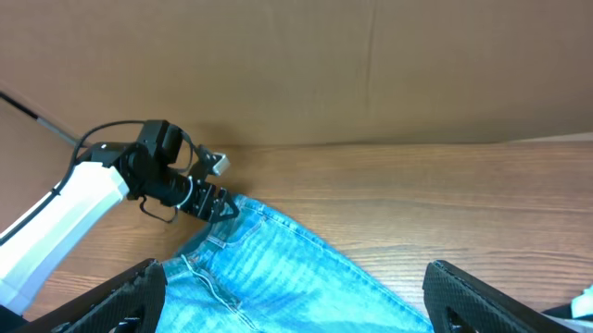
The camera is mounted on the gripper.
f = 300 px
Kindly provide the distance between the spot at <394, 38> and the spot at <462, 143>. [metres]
0.353 metres
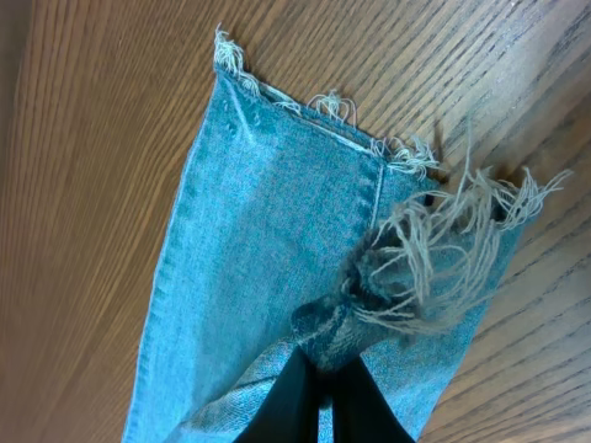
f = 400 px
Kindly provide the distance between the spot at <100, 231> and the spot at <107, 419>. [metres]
0.211 metres
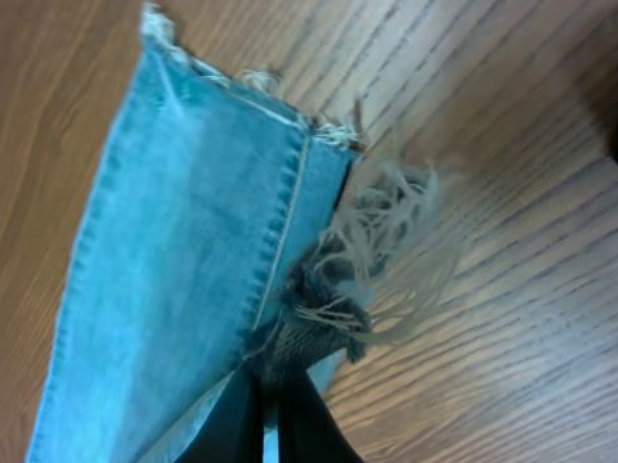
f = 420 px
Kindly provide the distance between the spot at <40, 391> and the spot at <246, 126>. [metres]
0.329 metres
